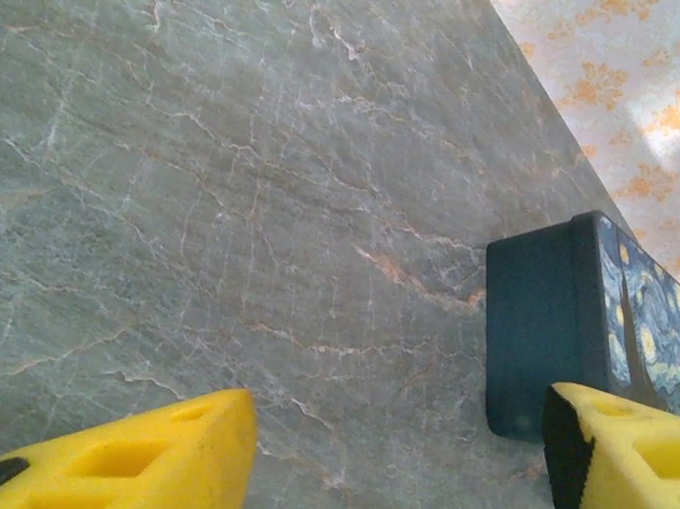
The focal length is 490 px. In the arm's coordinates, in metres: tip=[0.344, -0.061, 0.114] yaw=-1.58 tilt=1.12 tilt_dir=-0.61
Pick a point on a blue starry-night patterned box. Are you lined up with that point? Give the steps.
Blue starry-night patterned box: at (584, 310)
Going straight down, the gripper lands at: (160, 419)
Offset right in the picture ≈ 0.187 m
Offset up in the picture ≈ 0.055 m
Picture right, in the arm's axes = (cos(yaw), sin(yaw)) = (cos(-1.58), sin(-1.58)) = (-0.009, -1.000)
Picture up, in the arm's axes = (-sin(yaw), cos(yaw)) = (1.000, -0.009)
Move = offset right × picture right + offset up × picture up = 0.187 × (-0.009, -1.000) + 0.055 × (1.000, -0.009) = (0.053, -0.187) m
Target = tip + move = (0.344, -0.061) + (0.053, -0.187) = (0.397, -0.248) m
Distance to move = √(0.053² + (-0.187)²) = 0.194 m
Lined up (within 0.02 m)? 0.194 ≥ 0.02, so no
